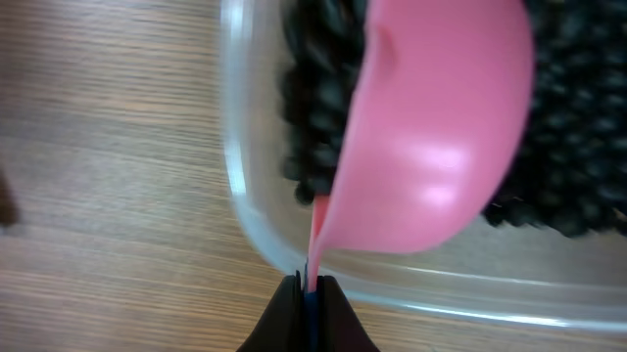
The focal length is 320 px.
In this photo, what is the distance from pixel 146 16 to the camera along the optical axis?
0.438 ft

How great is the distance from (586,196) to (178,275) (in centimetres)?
22.2

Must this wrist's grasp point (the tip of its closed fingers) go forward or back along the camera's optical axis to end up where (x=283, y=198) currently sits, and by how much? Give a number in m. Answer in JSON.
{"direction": "forward", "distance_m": 0.078}

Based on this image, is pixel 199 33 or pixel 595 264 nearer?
pixel 199 33

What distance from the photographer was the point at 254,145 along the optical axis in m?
0.159

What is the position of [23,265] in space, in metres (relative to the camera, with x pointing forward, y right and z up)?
(0.223, -0.204, -0.064)

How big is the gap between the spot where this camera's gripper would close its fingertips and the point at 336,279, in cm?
11.4

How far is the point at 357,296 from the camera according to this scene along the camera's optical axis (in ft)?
0.690

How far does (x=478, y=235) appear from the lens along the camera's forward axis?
0.177 m

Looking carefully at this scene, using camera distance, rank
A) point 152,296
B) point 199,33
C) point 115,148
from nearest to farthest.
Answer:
1. point 199,33
2. point 115,148
3. point 152,296

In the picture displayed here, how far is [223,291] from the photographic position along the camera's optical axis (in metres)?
0.220

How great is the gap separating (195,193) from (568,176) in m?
0.170

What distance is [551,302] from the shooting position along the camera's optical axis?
0.653 ft

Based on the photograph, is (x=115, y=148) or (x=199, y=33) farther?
(x=115, y=148)

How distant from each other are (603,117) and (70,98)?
223mm

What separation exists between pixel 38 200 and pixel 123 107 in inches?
3.74

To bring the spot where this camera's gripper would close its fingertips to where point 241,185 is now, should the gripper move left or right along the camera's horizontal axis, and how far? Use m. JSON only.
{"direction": "left", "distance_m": 0.037}

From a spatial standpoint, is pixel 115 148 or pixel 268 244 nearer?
pixel 115 148

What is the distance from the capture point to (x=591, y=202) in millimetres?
111

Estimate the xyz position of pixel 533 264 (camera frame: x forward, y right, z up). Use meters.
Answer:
(0.185, 0.131, -0.052)

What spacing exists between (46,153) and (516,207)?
23.0cm

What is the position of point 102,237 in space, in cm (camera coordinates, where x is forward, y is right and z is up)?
(20.2, -13.4, -4.0)

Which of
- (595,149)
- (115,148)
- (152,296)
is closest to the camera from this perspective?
(595,149)

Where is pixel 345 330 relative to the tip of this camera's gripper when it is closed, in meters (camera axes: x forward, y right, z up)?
(-0.032, 0.007, 0.004)

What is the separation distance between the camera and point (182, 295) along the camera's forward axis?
225 millimetres

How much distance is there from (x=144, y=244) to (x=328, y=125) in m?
0.160

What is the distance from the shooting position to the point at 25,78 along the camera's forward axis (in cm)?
15.2
